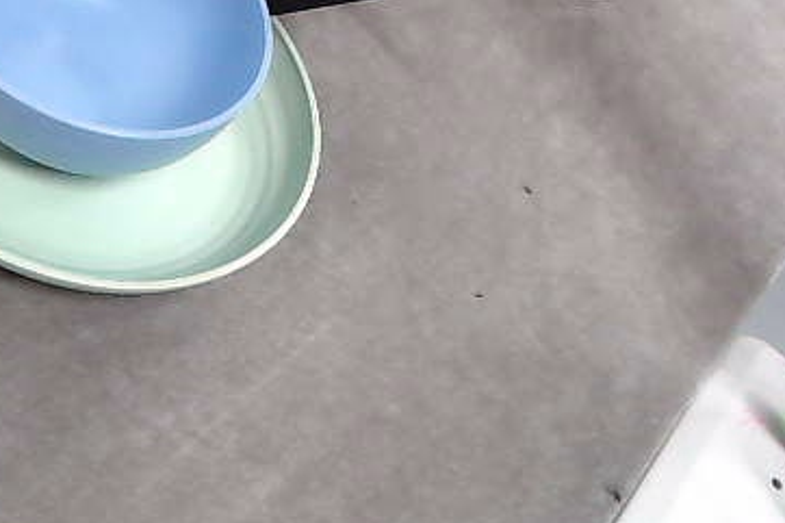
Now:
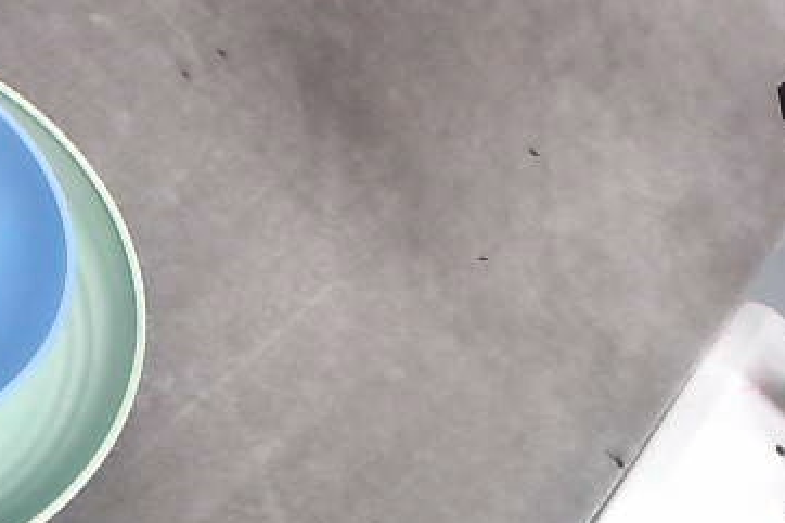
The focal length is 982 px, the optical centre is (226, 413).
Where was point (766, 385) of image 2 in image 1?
[761, 418]
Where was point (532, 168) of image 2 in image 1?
[526, 205]
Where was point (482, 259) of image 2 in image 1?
[478, 295]
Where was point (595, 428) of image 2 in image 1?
[592, 462]
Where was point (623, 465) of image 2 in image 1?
[621, 499]
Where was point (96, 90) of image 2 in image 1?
hidden
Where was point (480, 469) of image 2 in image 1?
[478, 504]
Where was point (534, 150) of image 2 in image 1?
[528, 188]
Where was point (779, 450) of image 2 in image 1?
[775, 484]
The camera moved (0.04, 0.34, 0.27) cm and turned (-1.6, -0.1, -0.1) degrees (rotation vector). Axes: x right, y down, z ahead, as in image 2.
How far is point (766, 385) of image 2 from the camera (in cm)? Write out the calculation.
Same point in image 1: (761, 418)
Lens distortion: small
Without the rotation = (761, 418) rotated by (1.6, 0.1, 0.1) degrees = (763, 392)
Shift in y = 392 - 385 = 7 px, too small to triangulate
Estimated depth ≈ 48.8 cm
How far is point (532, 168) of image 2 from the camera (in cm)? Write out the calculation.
Same point in image 1: (526, 205)
Lens distortion: small
Without the rotation = (526, 205) rotated by (1.6, 0.1, 0.1) degrees = (530, 177)
Shift in y = 177 - 168 = 9 px, too small to triangulate
Estimated depth ≈ 48.6 cm
